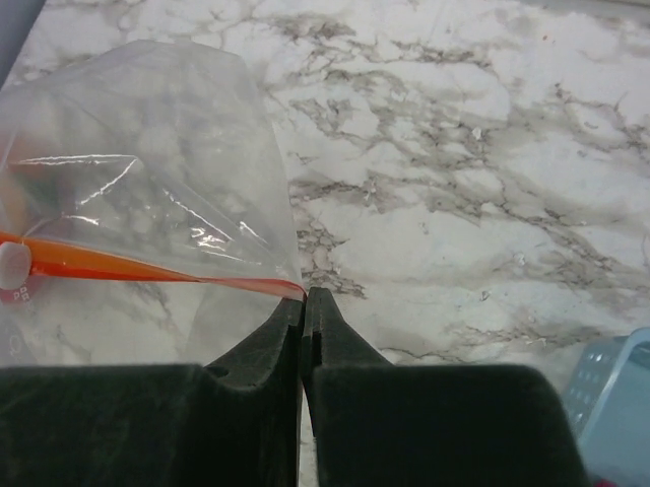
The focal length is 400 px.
1. The point at [339, 39] closer than 35 inches to the lens? (yes/no)
Yes
2. Of the point at [461, 286] and the point at [114, 136], which sits deeper in the scene?
The point at [114, 136]
3. Depth ordering question: the point at [500, 326] in front of the point at [397, 80] relative to the camera? (yes/no)
Yes
4. How far into the scene is the point at [598, 114], counting from the camera, in inches? Round it.
14 inches
5. Checking: how far is the point at [500, 326] from the point at [397, 80], in inches? Round it.
10 inches
6. What's the camera depth reading for the point at [265, 255], in inches? Round it.
15 inches
